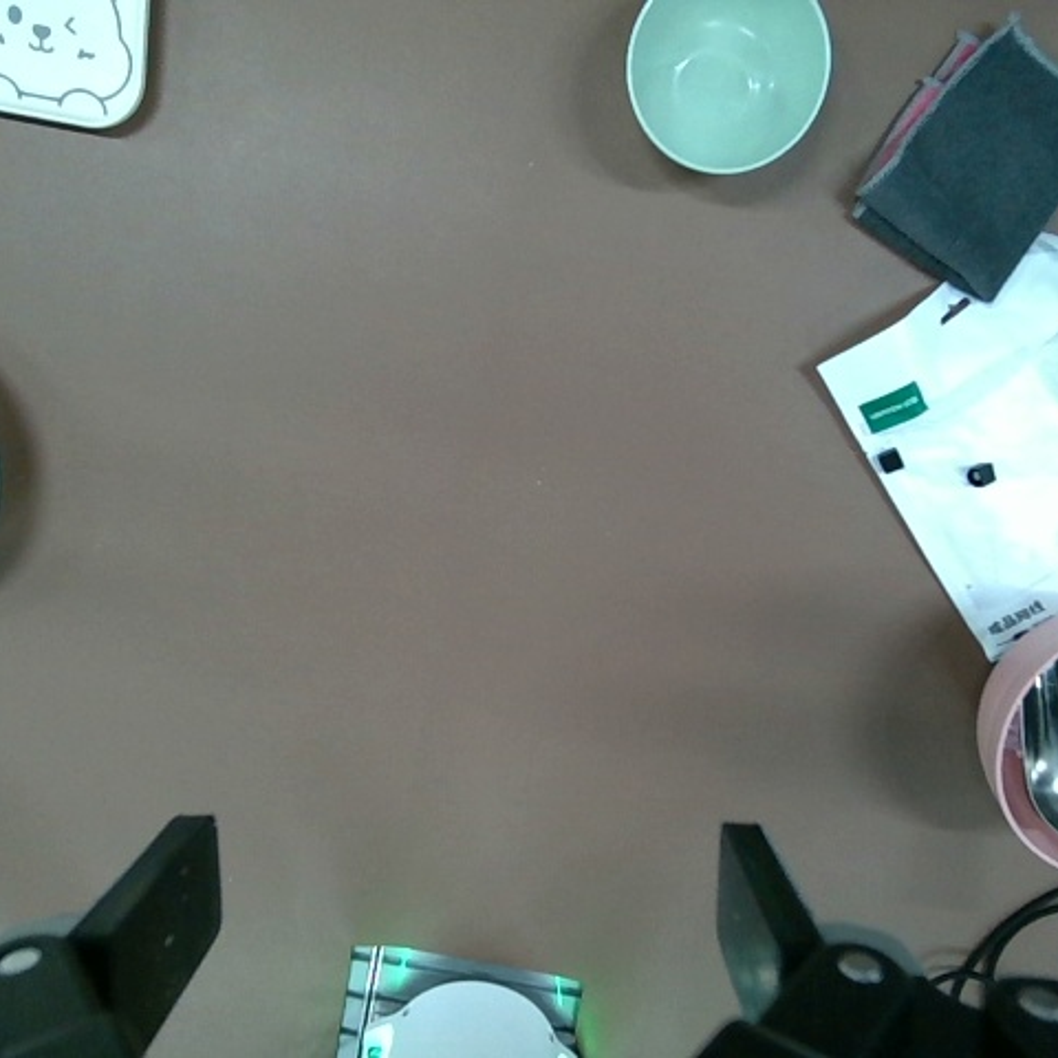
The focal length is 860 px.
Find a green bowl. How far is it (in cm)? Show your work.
Location: (726, 76)
Opposite edges: (629, 87), (825, 87)
Span in pixels = 825 - 629 = 196 px
True span ≈ 11.8 cm
Distance = focal length × true span / span in pixels = 860 × 11.8 / 196 = 51.8 cm
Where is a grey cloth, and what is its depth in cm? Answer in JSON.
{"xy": [984, 166], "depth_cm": 54.4}
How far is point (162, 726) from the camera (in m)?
0.67
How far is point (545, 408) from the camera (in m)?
0.60
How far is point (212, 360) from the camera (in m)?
0.60
